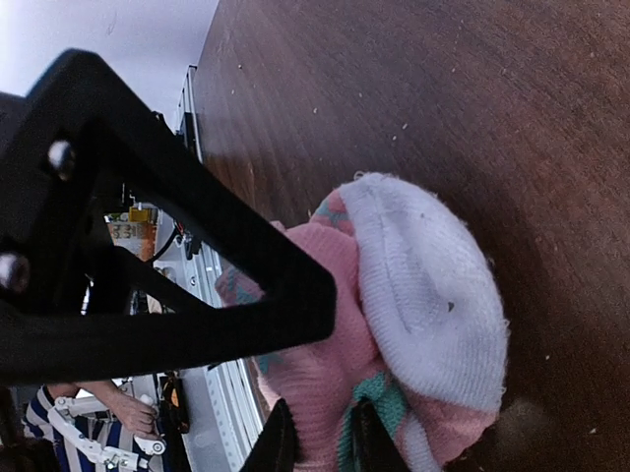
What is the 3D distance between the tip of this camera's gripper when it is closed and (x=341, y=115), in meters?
0.106

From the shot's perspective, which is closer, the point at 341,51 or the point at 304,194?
the point at 341,51

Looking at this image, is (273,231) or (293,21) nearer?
(273,231)

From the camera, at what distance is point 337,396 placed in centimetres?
7.8

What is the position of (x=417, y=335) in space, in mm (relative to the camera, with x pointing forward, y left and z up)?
(77, -24, -25)

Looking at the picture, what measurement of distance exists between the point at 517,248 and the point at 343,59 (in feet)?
0.325

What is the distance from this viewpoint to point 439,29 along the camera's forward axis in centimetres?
8.3

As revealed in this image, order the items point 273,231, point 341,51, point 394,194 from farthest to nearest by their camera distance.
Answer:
point 341,51 → point 394,194 → point 273,231

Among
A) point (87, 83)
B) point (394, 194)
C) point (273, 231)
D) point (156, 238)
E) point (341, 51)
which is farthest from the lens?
point (156, 238)

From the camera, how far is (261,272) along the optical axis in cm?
6.5

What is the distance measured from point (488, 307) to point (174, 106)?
23.00 inches

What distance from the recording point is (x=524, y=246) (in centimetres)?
6.7

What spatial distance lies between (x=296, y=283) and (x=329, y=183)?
0.072 m

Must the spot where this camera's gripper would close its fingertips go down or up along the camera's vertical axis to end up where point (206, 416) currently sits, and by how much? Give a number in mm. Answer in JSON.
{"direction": "down", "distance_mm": 168}

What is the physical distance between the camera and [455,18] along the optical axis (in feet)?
0.254

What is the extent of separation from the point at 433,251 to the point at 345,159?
6.0 centimetres

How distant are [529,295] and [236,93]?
23.2 cm

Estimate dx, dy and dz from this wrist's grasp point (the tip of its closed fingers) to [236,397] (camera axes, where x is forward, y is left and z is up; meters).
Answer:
(0.152, 0.069, -0.079)

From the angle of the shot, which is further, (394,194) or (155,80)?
(155,80)

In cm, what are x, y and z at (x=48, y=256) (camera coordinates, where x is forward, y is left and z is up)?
(4.6, 4.8, -0.4)

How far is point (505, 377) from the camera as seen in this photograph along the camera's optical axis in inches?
2.72

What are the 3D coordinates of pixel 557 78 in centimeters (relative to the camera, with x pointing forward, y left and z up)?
(5.7, -5.4, 3.5)

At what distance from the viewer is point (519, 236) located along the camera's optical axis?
0.224 ft

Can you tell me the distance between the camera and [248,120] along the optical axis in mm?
207

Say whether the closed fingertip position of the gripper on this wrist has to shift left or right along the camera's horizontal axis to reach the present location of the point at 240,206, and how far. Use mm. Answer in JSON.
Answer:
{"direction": "left", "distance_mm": 17}

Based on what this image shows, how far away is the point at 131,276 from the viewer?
13.6cm
